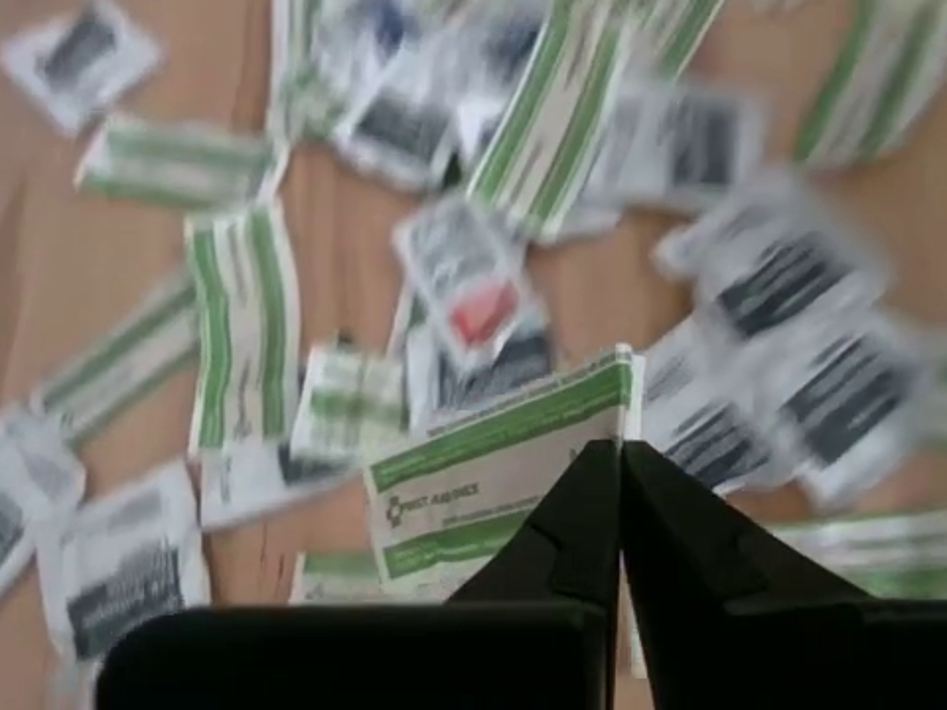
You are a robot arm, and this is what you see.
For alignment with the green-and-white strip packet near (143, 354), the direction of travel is left.
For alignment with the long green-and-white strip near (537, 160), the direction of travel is left.
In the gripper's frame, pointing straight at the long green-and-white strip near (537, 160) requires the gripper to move up.
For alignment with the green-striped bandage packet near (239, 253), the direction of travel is left.
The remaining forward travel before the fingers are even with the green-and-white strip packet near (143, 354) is 11 centimetres.
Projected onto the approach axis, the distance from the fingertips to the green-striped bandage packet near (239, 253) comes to 12 centimetres.
